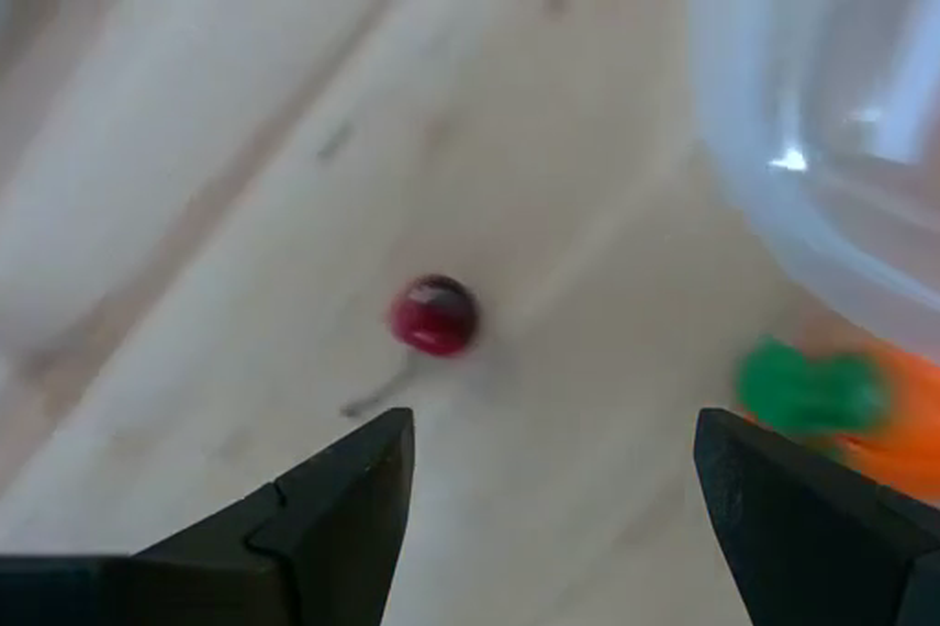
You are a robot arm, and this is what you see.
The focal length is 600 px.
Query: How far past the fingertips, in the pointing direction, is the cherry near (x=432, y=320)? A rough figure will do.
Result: 6 centimeters
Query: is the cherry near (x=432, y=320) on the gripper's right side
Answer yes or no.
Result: no
